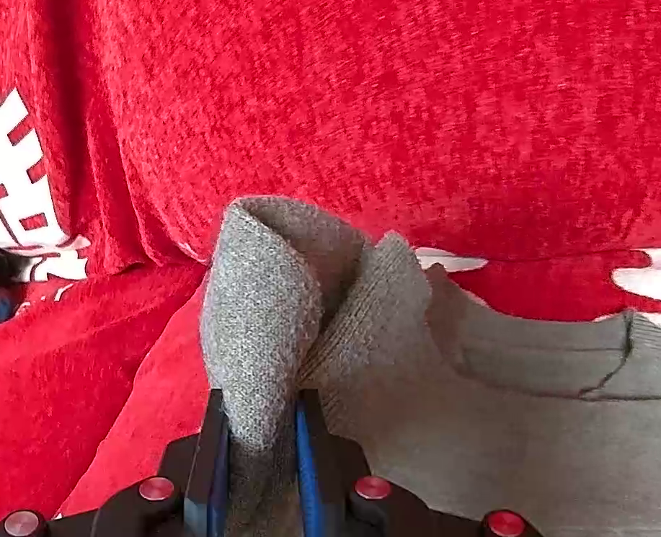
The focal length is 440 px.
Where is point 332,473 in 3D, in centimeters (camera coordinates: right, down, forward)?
(0.1, 4.1, 8.2)

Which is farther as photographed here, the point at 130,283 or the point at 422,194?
the point at 130,283

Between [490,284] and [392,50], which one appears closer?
[392,50]

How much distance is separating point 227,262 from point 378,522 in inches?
2.76

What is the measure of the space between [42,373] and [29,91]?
0.303m

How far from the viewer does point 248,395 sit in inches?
3.80

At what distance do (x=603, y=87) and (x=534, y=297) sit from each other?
143 millimetres

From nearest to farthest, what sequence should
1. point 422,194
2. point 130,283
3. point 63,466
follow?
1. point 422,194
2. point 63,466
3. point 130,283

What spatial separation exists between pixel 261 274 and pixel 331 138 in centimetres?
16.1

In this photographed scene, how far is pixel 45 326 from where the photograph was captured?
453mm

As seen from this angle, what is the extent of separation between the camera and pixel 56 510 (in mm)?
306

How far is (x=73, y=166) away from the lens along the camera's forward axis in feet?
1.238

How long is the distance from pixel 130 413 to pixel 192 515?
32.6 cm

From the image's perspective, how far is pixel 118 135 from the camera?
344 mm

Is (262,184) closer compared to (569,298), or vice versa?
(569,298)

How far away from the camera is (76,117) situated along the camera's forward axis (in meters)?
0.343

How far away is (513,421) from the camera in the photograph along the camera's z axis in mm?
206

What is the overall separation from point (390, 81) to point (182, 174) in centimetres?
18.2

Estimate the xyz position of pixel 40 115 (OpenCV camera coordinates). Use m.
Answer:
(-0.266, -0.150, 0.334)

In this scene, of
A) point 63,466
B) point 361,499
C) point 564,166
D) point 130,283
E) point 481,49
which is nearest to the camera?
point 361,499

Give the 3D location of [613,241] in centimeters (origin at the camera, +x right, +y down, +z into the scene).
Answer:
(17.8, -1.9, 23.6)

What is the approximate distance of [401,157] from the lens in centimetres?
23.7

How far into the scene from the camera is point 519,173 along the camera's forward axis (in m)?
0.216
